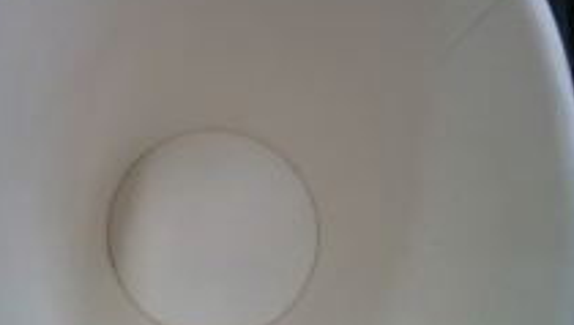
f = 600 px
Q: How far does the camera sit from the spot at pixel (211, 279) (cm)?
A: 15.1
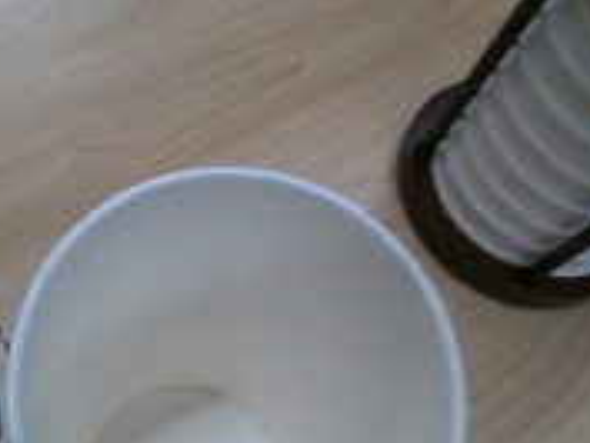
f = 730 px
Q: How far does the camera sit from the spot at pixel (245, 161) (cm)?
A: 29.0
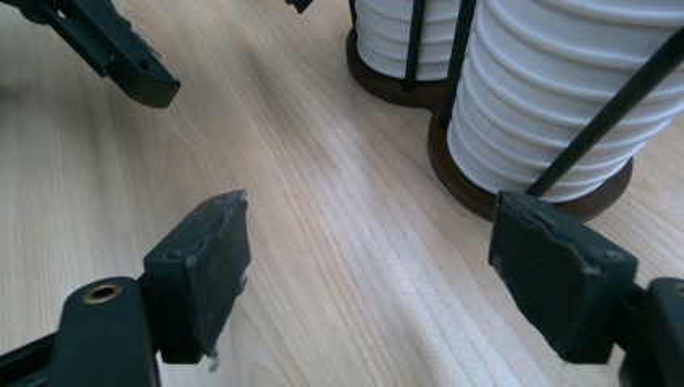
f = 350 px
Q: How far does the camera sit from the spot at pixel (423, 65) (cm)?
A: 21.1
